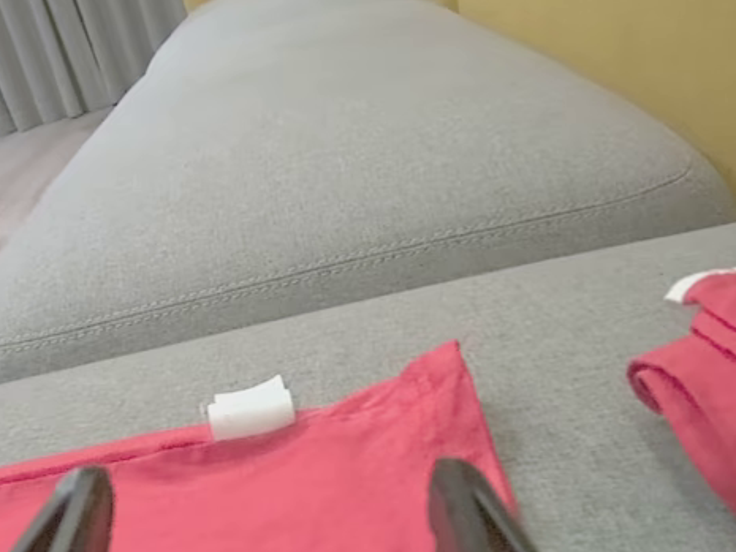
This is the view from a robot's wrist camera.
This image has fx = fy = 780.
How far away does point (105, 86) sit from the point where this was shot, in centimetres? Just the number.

347.6

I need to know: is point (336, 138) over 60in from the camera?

no

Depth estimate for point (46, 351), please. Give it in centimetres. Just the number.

49.0

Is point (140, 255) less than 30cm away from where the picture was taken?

no

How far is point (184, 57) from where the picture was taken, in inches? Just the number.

52.2

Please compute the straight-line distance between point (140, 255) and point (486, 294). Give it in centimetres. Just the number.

28.1

